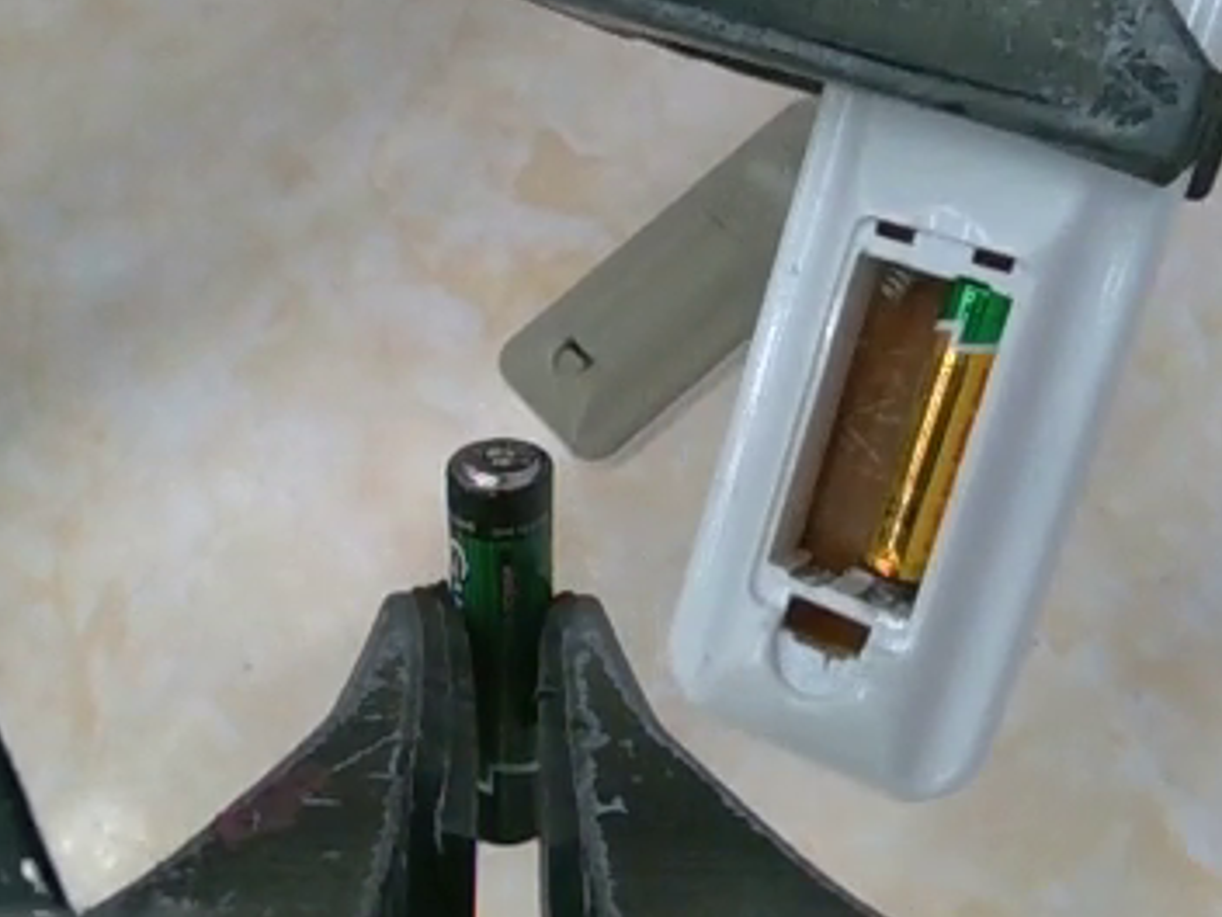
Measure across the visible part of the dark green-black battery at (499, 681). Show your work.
True size ≈ 3.7 cm
Edge pixels: (499, 439), (499, 842)
Size in pixels = 842 − 439 = 403 px
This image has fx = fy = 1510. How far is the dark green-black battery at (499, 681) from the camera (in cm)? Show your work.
Depth = focal length × true size ÷ size in pixels = 1510 × 3.7 ÷ 403 = 13.9 cm
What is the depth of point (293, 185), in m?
0.521
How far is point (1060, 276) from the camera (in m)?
0.190
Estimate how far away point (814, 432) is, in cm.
20.7
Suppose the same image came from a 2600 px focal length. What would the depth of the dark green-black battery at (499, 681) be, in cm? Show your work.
Depth = focal length × true size ÷ size in pixels = 2600 × 3.7 ÷ 403 = 23.9 cm
